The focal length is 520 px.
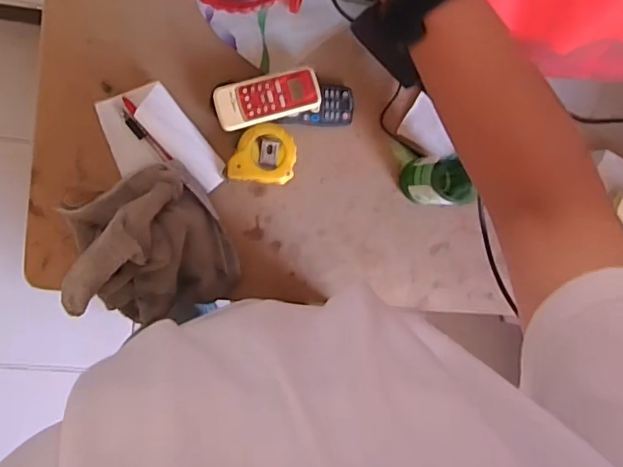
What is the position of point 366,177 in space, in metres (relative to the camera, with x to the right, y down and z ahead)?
(0.074, -0.078, 0.715)

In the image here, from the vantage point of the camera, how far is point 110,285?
59.1 cm

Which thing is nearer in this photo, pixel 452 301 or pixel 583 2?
pixel 583 2

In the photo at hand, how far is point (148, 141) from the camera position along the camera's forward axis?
0.64m

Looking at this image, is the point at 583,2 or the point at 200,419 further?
the point at 583,2

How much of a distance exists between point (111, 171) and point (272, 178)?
0.680 ft

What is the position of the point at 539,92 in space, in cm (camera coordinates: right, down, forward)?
(14.4, -8.9, 33.6)

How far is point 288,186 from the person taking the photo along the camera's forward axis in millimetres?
701

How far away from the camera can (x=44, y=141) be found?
0.61 metres

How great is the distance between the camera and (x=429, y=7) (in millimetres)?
345

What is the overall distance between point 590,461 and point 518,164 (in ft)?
0.59

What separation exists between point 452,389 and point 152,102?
500 mm

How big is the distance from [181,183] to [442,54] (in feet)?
1.23

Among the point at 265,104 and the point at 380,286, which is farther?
the point at 380,286

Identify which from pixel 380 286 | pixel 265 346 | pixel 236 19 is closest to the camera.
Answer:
pixel 265 346

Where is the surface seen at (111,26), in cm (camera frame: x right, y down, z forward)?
(-25.3, -26.2, 63.3)

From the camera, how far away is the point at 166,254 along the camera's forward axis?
0.58 metres

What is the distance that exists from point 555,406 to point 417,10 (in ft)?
0.84

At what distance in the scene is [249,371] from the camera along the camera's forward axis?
1.000ft

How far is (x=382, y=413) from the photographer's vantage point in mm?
267

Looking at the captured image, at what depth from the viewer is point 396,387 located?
0.29 metres

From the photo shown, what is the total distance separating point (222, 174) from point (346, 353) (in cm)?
39.9

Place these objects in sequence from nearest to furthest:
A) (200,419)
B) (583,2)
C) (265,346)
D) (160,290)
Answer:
(200,419), (265,346), (583,2), (160,290)
